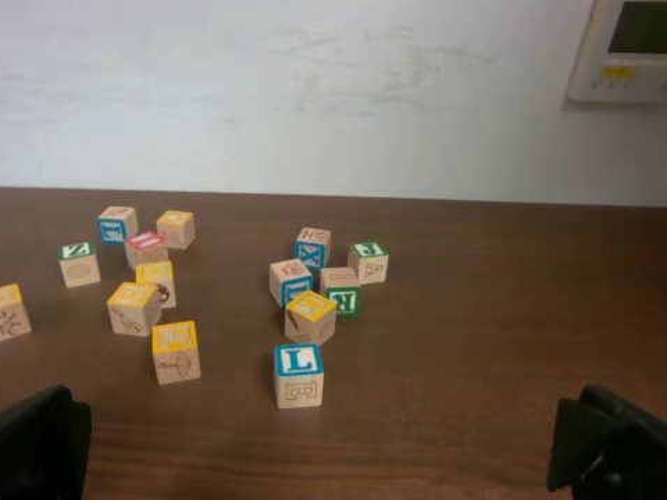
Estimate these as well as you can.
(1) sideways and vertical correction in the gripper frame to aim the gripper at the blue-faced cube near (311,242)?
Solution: Right: 0.5 inches and down: 4.5 inches.
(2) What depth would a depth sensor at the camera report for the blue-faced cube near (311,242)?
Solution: Around 18.2 inches.
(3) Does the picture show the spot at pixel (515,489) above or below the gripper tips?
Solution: Below.
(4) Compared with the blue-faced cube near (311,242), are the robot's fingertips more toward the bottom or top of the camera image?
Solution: Bottom.
